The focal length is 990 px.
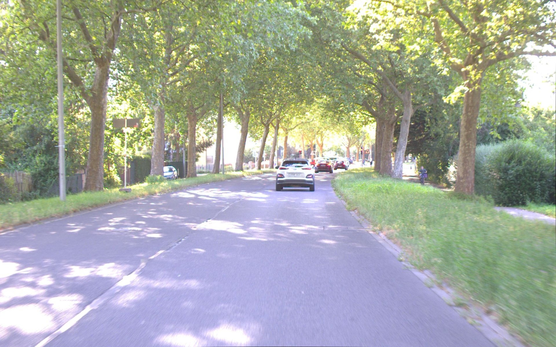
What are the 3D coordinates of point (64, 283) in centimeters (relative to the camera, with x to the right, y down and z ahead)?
(-249, 133, 1170)

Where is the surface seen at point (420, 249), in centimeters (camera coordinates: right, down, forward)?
(223, 123, 1535)

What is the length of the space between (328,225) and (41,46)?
24081 mm

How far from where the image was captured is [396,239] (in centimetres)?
1826

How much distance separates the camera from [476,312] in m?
9.67

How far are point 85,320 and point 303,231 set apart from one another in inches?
450

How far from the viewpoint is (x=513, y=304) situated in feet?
28.9

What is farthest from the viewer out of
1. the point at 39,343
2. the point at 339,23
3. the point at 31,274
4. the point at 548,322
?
the point at 339,23

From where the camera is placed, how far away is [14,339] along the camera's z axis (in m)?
8.17

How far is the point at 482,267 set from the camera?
10132 millimetres

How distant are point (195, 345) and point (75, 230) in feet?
39.3

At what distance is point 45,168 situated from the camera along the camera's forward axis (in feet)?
178

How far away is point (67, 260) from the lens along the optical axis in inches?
564

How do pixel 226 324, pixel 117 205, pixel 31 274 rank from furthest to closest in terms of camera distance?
pixel 117 205 > pixel 31 274 > pixel 226 324

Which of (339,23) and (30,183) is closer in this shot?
(30,183)

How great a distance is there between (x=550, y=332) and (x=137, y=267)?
22.9 ft

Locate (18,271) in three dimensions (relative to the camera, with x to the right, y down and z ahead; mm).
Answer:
(-3360, 1312, 12928)

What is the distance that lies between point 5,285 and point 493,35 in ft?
80.1

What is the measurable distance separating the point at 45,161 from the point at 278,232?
122 feet

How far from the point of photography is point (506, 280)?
9502 mm

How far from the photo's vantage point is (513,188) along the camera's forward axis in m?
48.7

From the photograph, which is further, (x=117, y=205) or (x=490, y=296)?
(x=117, y=205)
